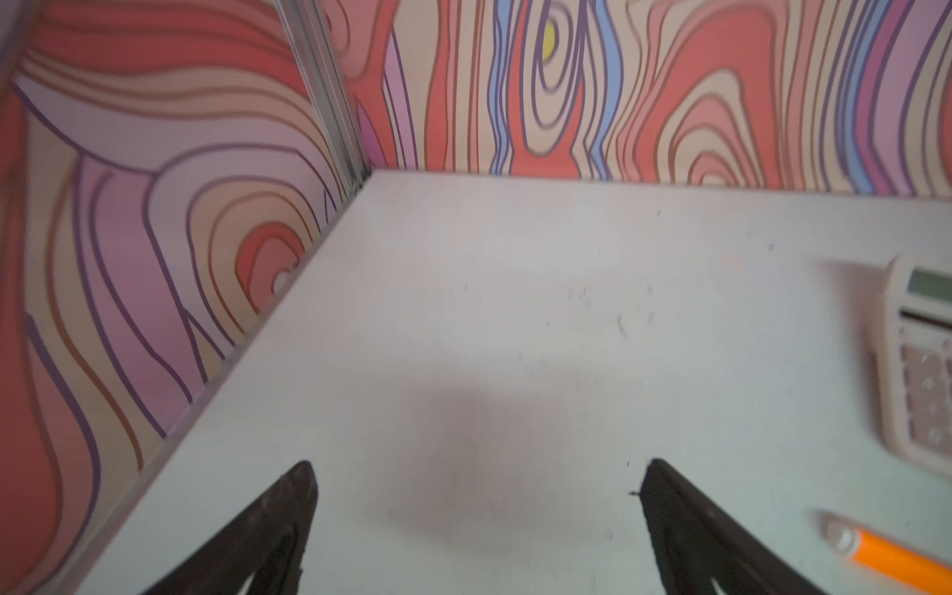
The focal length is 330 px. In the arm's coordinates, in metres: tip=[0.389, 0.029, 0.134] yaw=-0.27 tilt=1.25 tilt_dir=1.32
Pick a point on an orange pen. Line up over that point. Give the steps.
Orange pen: at (870, 550)
Going straight down, the gripper lands at: (485, 564)
Gap right in the picture ≈ 0.192 m
Gap up in the picture ≈ 0.000 m
Picture right, in the arm's axes = (cos(yaw), sin(yaw)) = (cos(-0.27), sin(-0.27)) = (0.964, -0.267)
Picture up, in the arm's axes = (-sin(yaw), cos(yaw)) = (0.267, 0.964)
Move = gap right × picture right + gap up × picture up = 0.192 × (0.964, -0.267) + 0.000 × (0.267, 0.964) = (0.185, -0.051) m
Target = tip + move = (0.389, 0.029) + (0.185, -0.051) = (0.574, -0.022) m
Distance to move = √(0.185² + (-0.051)²) = 0.192 m
Lined up before moving (within 0.02 m)? 0.192 ≥ 0.02, so no
